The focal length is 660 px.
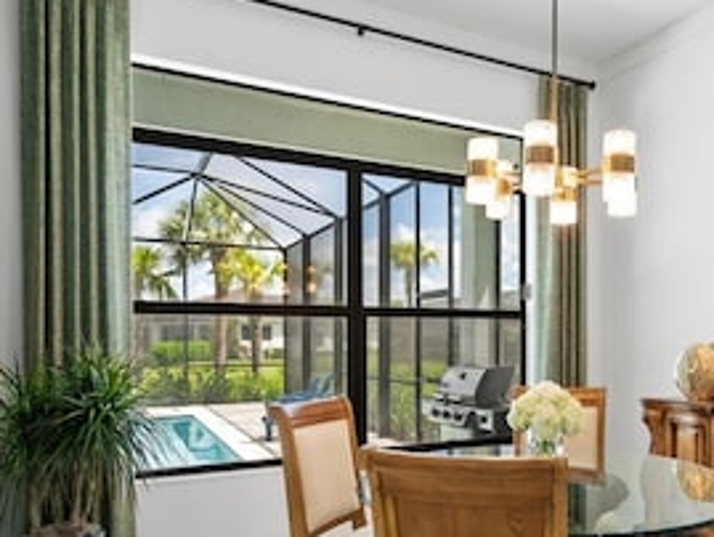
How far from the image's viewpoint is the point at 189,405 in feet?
12.0

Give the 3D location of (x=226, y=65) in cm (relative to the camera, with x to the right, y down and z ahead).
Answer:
(-58, -97, 362)

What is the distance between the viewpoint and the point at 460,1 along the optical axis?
3758mm

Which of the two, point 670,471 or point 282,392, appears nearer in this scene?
point 670,471

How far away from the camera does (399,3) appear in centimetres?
386

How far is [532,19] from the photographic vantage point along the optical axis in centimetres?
388

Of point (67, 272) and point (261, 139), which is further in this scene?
point (261, 139)

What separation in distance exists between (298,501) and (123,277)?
1490 mm

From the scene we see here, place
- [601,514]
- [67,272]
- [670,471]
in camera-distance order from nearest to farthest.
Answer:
[601,514] → [670,471] → [67,272]

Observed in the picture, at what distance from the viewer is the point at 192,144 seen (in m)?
3.74

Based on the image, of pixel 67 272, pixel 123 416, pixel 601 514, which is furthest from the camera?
pixel 67 272

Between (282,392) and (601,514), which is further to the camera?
(282,392)

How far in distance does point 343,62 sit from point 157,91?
948 mm

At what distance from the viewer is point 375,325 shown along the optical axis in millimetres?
3990

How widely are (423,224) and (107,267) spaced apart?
5.91 ft

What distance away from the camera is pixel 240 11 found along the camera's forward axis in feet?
12.0

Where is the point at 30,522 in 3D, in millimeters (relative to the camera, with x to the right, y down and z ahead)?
(-1236, 1015, 2806)

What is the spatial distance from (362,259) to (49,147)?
1.59 meters

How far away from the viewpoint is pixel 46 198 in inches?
126

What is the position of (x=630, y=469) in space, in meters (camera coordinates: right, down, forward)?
(1.01, 0.74, 2.23)

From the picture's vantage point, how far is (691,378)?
2995mm

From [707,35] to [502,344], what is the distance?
2181 millimetres

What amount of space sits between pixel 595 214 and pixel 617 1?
4.28 feet
